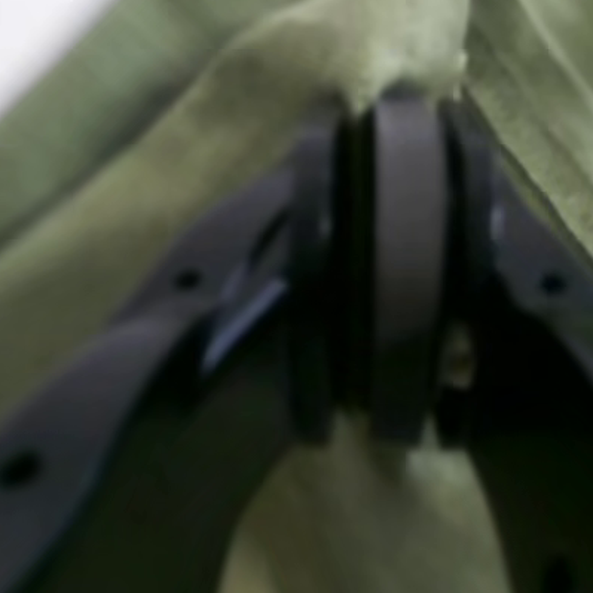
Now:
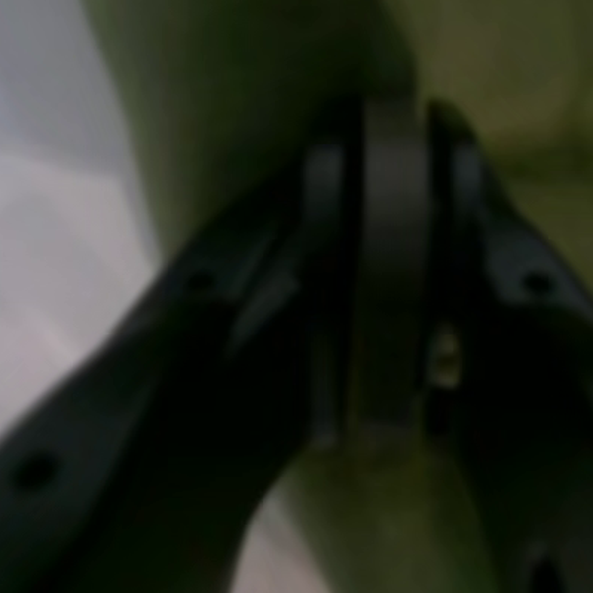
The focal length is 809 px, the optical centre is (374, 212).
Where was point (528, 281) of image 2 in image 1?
on the gripper
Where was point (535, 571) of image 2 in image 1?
on the gripper
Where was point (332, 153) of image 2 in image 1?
on the gripper
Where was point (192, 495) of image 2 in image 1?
on the gripper
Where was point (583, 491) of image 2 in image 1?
on the gripper
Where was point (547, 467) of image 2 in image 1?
on the gripper
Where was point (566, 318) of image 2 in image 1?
on the gripper
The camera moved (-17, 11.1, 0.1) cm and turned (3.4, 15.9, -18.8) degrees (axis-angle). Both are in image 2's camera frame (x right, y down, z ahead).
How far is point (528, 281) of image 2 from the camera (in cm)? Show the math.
Match in image 1: it moves with the camera, so can't triangulate
Depth ≈ 8.7 cm
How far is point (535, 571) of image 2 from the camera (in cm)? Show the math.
Match in image 1: it moves with the camera, so can't triangulate
Depth ≈ 8.2 cm
